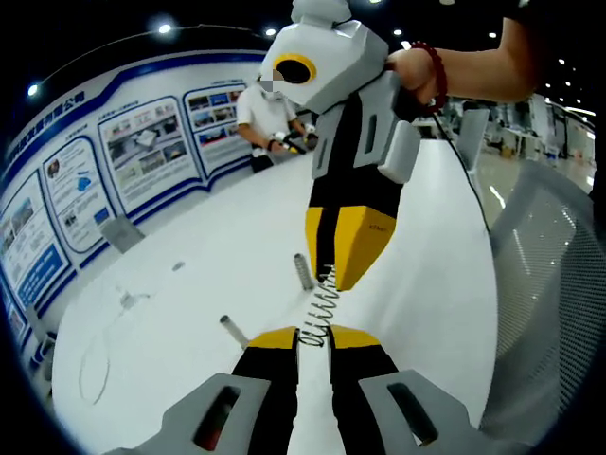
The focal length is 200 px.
the surface at (308, 102) camera range (feet): 0.4
the surface at (226, 95) camera depth (feet): 6.5
camera depth of the surface at (169, 87) (feet): 4.5
the surface at (217, 335) depth (from camera) (feet): 0.7
